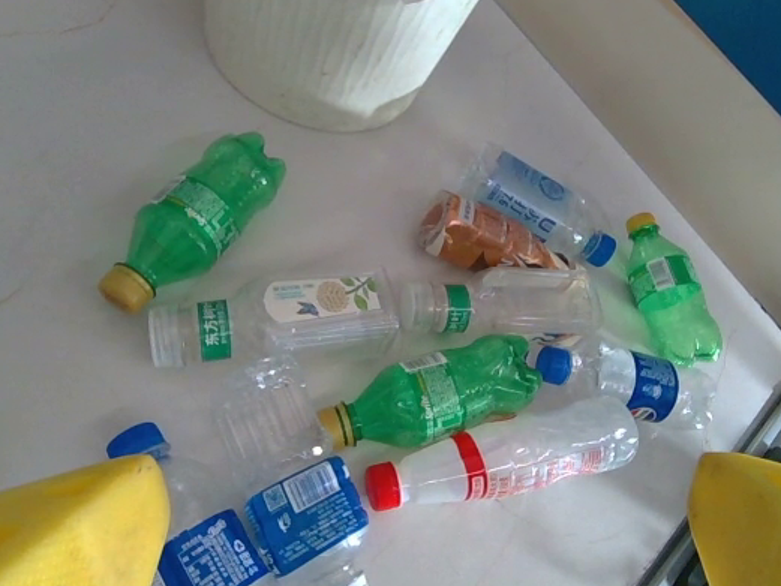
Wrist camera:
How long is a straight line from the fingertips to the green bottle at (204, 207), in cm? I'd put it at 34.4 cm.
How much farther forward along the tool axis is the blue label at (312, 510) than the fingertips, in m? 0.167 m ahead.
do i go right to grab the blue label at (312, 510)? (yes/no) No.
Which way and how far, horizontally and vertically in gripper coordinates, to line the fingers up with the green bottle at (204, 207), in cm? It's 14.7 cm left and 6.4 cm down in the gripper's frame.
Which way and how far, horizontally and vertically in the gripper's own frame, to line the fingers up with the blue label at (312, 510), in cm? Aligning the claw with the blue label at (312, 510) in the gripper's own frame takes 6.2 cm left and 19.4 cm down.
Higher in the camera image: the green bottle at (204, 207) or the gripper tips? The green bottle at (204, 207) is higher in the camera image.
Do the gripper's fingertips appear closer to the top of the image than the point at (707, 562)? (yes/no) Yes.
